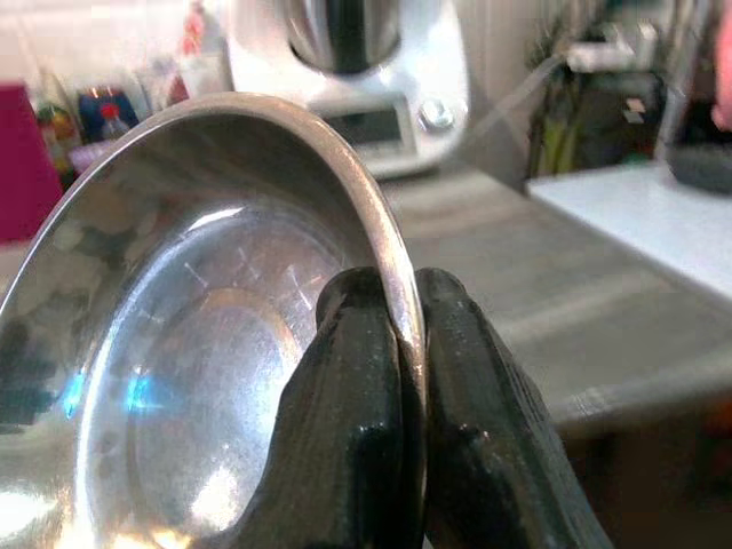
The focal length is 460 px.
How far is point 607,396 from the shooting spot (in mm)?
240

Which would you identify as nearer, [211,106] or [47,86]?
[211,106]

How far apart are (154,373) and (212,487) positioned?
49 mm

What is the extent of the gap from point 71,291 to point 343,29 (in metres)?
0.508

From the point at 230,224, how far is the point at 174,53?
29.35 inches

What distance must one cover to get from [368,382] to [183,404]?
0.116 m

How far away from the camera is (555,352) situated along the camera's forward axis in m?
0.264

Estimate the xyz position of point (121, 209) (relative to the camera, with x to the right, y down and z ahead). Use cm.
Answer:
(-8.4, -1.9, 15.9)

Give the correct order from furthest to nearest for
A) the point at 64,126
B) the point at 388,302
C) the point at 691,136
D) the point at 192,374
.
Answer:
the point at 64,126, the point at 691,136, the point at 192,374, the point at 388,302

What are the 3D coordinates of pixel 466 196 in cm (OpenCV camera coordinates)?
(11.0, -7.7, 51.6)

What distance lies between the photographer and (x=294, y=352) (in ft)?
0.439

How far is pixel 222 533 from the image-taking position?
129 mm

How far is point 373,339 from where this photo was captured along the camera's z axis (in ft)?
0.221

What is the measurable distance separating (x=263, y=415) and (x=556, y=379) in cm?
17.3

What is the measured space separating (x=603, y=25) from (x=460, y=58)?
23.4cm

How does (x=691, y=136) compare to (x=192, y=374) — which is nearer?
(x=192, y=374)

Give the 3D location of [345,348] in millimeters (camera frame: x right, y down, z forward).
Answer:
(-3, 12, 66)

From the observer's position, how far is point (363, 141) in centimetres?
58.3

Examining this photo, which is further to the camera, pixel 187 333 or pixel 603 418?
pixel 603 418

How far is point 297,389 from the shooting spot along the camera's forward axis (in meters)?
0.064

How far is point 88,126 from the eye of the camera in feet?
2.370

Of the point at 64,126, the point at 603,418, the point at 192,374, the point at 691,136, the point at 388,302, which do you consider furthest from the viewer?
the point at 64,126

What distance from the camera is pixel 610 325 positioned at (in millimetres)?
281
